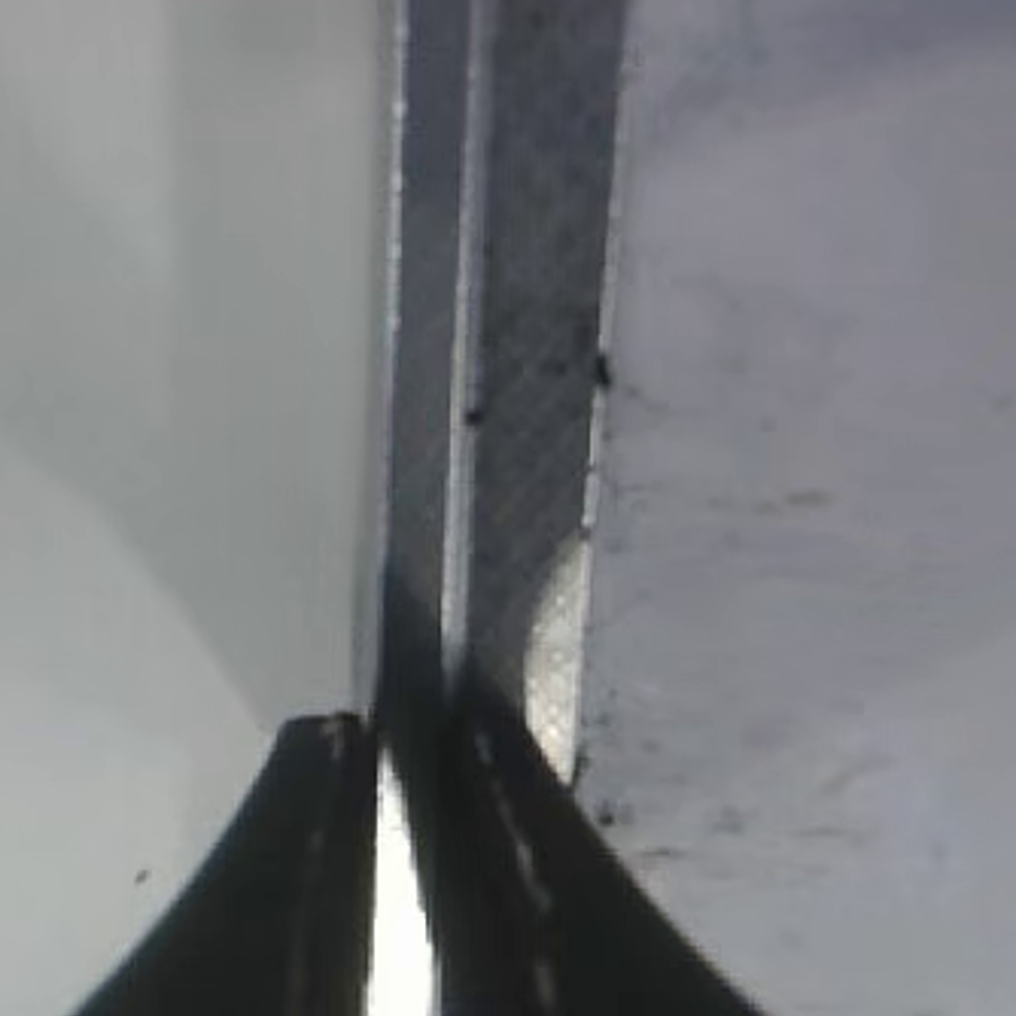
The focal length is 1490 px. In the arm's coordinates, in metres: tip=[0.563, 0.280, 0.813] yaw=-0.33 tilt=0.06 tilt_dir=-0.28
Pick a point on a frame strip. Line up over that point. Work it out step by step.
Frame strip: pixel (536, 211)
Spot straight below the gripper: (409, 850)
Offset right in the picture ≈ 0.007 m
Offset up in the picture ≈ 0.053 m
Picture right, in the arm's axes = (cos(yaw), sin(yaw)) = (cos(-0.33), sin(-0.33)) = (0.946, -0.324)
Picture up, in the arm's axes = (-sin(yaw), cos(yaw)) = (0.324, 0.946)
Move = offset right · picture right + offset up · picture up = 0.007 · (0.946, -0.324) + 0.053 · (0.324, 0.946) = (0.024, 0.048) m
Target = tip + move = (0.563, 0.280) + (0.024, 0.048) = (0.587, 0.328) m
Distance to move = √(0.024² + 0.048²) = 0.054 m
Lined up to begin with (within 0.02 m)? 0.054 ≥ 0.02, so no
